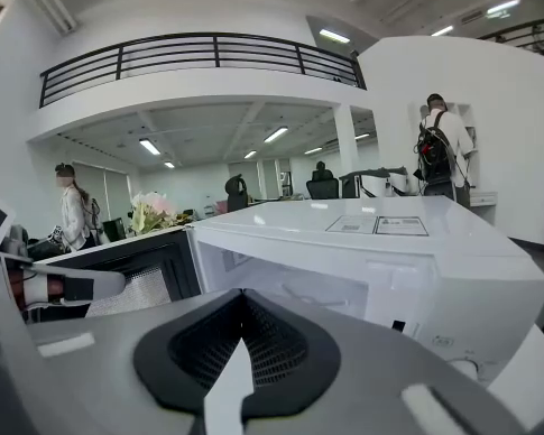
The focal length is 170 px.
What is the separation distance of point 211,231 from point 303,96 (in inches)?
109.45

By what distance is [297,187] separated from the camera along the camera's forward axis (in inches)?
172.93

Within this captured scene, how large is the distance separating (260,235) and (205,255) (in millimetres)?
181

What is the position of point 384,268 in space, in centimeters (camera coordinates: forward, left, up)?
(10.8, -8.0, -3.6)

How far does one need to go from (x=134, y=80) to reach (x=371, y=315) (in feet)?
9.008

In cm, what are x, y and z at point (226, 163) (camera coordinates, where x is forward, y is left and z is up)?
(424.9, 120.9, 146.0)

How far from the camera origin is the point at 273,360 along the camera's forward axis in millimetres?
76

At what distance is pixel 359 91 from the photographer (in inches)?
99.86

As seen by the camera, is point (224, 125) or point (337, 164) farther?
point (337, 164)

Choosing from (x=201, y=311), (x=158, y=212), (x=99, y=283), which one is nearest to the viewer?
(x=201, y=311)

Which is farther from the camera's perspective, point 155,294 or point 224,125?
point 224,125

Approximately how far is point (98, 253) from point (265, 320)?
258mm

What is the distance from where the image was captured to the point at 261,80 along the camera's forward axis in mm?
1959

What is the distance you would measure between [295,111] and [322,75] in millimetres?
827

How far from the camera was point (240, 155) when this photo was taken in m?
4.193

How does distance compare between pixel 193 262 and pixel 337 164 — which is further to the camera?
pixel 337 164

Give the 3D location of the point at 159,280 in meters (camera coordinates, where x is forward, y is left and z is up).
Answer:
(0.262, 0.205, -0.121)

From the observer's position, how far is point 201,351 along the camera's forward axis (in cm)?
6.5

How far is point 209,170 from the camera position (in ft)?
13.520

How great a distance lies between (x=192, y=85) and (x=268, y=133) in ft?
7.093

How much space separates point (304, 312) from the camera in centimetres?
8.1

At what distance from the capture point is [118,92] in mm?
1244

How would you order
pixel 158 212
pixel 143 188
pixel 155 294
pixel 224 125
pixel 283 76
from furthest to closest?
1. pixel 143 188
2. pixel 224 125
3. pixel 283 76
4. pixel 158 212
5. pixel 155 294
